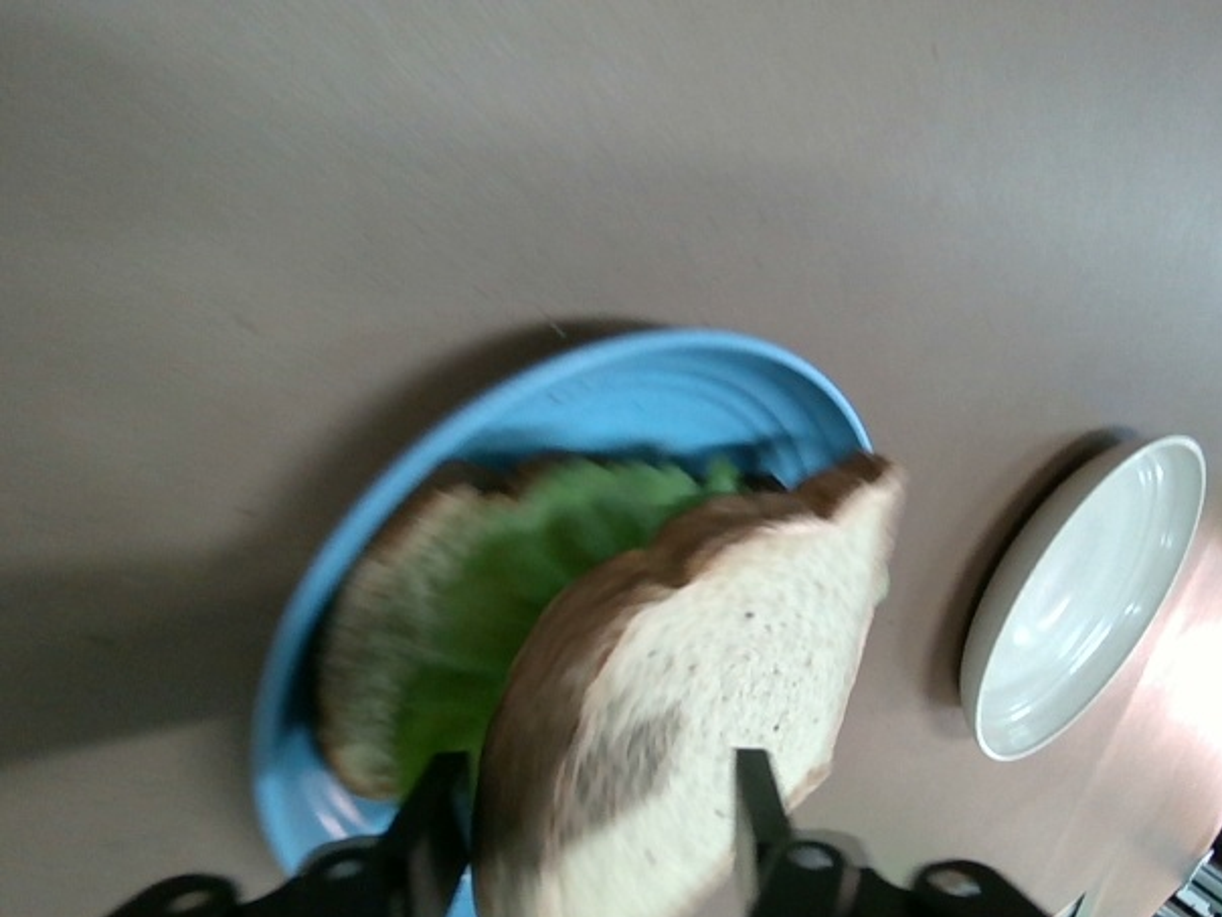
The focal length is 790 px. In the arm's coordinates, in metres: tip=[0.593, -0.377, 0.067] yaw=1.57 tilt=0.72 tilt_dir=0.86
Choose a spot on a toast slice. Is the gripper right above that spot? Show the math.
Toast slice: pixel (387, 648)
Going straight down, the gripper lands at: (604, 791)
Offset right in the picture ≈ -0.027 m
Offset up in the picture ≈ 0.019 m
Picture right, in the arm's axes = (cos(yaw), sin(yaw)) = (cos(1.57), sin(1.57)) = (0.001, 1.000)
Picture up, in the arm's axes = (-sin(yaw), cos(yaw)) = (-1.000, 0.001)
Move = offset right × picture right + offset up × picture up = -0.027 × (0.001, 1.000) + 0.019 × (-1.000, 0.001) = (-0.019, -0.027) m
Goal = tip + move = (0.593, -0.377) + (-0.019, -0.027) = (0.574, -0.404) m
Length of the move = √((-0.019)² + (-0.027)²) = 0.033 m
Lined up (within 0.02 m)? 0.033 ≥ 0.02, so no
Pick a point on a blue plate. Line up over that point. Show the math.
Blue plate: pixel (668, 373)
Going straight down, the gripper lands at: (604, 791)
Offset right in the picture ≈ 0.061 m
Offset up in the picture ≈ 0.059 m
Picture right, in the arm's axes = (cos(yaw), sin(yaw)) = (cos(1.57), sin(1.57)) = (0.001, 1.000)
Picture up, in the arm's axes = (-sin(yaw), cos(yaw)) = (-1.000, 0.001)
Move = offset right × picture right + offset up × picture up = 0.061 × (0.001, 1.000) + 0.059 × (-1.000, 0.001) = (-0.059, 0.061) m
Goal = tip + move = (0.593, -0.377) + (-0.059, 0.061) = (0.534, -0.316) m
Length of the move = √((-0.059)² + 0.061²) = 0.085 m
Already lined up (within 0.02 m)? 0.085 ≥ 0.02, so no
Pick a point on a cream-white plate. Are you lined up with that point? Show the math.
Cream-white plate: pixel (1083, 596)
Going straight down, the gripper lands at: (604, 791)
Offset right in the picture ≈ 0.362 m
Offset up in the picture ≈ -0.156 m (as if seen from straight overhead; perspective puts the point's pixel above the landing spot)
Picture right, in the arm's axes = (cos(yaw), sin(yaw)) = (cos(1.57), sin(1.57)) = (0.001, 1.000)
Picture up, in the arm's axes = (-sin(yaw), cos(yaw)) = (-1.000, 0.001)
Move = offset right × picture right + offset up × picture up = 0.362 × (0.001, 1.000) + (-0.156) × (-1.000, 0.001) = (0.156, 0.362) m
Goal = tip + move = (0.593, -0.377) + (0.156, 0.362) = (0.749, -0.015) m
Length of the move = √(0.156² + 0.362²) = 0.394 m
Lined up (within 0.02 m)? 0.394 ≥ 0.02, so no
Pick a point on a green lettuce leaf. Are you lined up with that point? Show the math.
Green lettuce leaf: pixel (529, 588)
Going straight down, the gripper lands at: (604, 791)
Offset right in the picture ≈ 0.006 m (as if seen from straight overhead; perspective puts the point's pixel left of the landing spot)
Offset up in the picture ≈ 0.024 m
Picture right, in the arm's axes = (cos(yaw), sin(yaw)) = (cos(1.57), sin(1.57)) = (0.001, 1.000)
Picture up, in the arm's axes = (-sin(yaw), cos(yaw)) = (-1.000, 0.001)
Move = offset right × picture right + offset up × picture up = 0.006 × (0.001, 1.000) + 0.024 × (-1.000, 0.001) = (-0.024, 0.006) m
Goal = tip + move = (0.593, -0.377) + (-0.024, 0.006) = (0.569, -0.371) m
Length of the move = √((-0.024)² + 0.006²) = 0.025 m
Lined up (within 0.02 m)? 0.025 ≥ 0.02, so no
